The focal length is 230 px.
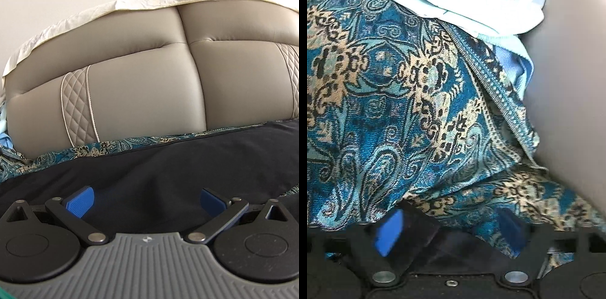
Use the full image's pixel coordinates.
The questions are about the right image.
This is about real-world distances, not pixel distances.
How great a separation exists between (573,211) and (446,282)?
0.743 ft

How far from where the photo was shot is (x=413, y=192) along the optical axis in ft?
0.667

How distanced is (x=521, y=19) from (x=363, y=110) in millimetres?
214

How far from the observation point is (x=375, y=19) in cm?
18.0

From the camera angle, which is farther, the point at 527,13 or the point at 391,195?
the point at 527,13

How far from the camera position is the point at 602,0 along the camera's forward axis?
190 millimetres

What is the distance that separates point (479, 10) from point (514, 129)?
0.142 m

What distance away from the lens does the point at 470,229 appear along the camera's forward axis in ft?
0.651

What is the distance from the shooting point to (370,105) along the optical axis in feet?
0.550

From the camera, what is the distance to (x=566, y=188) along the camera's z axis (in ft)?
0.830

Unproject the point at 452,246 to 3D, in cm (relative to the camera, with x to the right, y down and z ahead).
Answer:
(-0.3, 7.8, 17.0)

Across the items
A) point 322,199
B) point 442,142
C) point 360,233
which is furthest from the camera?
point 442,142

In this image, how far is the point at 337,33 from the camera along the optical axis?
159 mm

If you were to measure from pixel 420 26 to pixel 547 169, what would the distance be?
22.1 cm

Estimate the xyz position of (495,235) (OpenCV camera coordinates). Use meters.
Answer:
(0.036, 0.078, 0.194)

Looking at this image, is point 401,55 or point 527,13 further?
point 527,13

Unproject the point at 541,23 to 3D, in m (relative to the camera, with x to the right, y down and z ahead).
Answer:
(0.111, -0.165, 0.248)

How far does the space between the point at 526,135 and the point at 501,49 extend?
10.3 cm

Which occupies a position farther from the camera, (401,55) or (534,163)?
(534,163)

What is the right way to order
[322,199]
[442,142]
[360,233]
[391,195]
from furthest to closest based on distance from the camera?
1. [442,142]
2. [391,195]
3. [322,199]
4. [360,233]

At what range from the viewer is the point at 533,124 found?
0.878 feet

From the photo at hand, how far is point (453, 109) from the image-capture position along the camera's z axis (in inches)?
8.34

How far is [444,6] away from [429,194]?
0.192 meters
